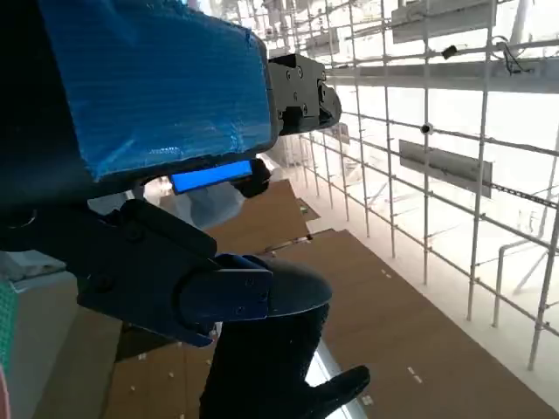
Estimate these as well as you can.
The distance from the camera to pixel x=451, y=87 is 2.62 meters.
In camera coordinates, pixel x=400, y=52 has a depth of 3.04 meters.
Pixel x=445, y=402 has a depth from the camera of 1.95 meters.
From the lens, pixel x=103, y=396 is about 2.20 meters away.
Pixel x=445, y=402 and pixel x=451, y=87 sit about 2.19 meters from each other.
From the lens, pixel x=401, y=340 is about 2.38 meters away.
